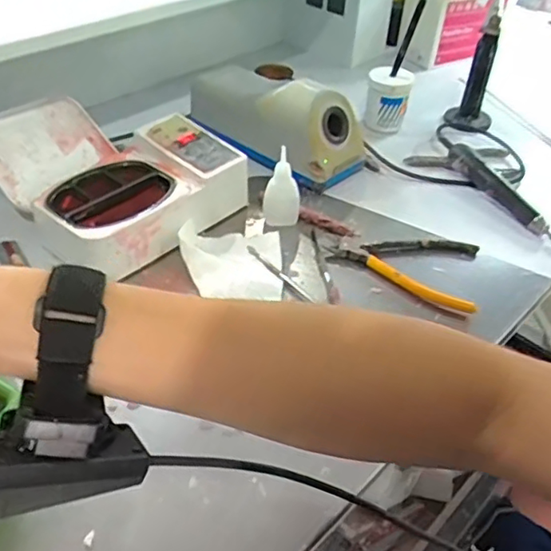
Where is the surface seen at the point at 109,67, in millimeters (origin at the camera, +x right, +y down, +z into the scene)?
(-411, -516, 1460)

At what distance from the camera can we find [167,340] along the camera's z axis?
0.830 feet

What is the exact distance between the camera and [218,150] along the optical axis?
594 mm

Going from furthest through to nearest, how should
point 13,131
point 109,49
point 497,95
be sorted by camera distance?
point 109,49 → point 497,95 → point 13,131

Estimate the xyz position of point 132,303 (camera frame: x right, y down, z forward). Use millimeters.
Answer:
(-61, 12, 252)

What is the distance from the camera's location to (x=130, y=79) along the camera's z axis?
4.834 feet

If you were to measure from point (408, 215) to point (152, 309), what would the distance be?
1.384ft

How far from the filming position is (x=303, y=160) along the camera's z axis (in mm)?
635

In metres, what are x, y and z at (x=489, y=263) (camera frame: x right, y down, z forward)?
(0.209, -0.011, 0.576)

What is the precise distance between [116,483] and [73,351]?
61 millimetres

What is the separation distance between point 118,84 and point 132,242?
111.4cm

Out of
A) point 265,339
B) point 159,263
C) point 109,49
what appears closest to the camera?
point 265,339

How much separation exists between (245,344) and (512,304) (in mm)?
369

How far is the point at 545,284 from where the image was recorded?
0.56 metres

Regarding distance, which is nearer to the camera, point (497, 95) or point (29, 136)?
point (29, 136)

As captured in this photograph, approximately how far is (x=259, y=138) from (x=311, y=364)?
0.45m

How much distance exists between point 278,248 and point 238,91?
229 millimetres

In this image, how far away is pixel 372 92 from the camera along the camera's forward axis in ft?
2.52

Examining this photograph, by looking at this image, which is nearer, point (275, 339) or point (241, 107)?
point (275, 339)

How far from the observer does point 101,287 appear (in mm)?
250

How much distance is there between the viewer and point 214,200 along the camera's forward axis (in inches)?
23.04

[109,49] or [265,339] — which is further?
[109,49]

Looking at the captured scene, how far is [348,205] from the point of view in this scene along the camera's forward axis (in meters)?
0.65
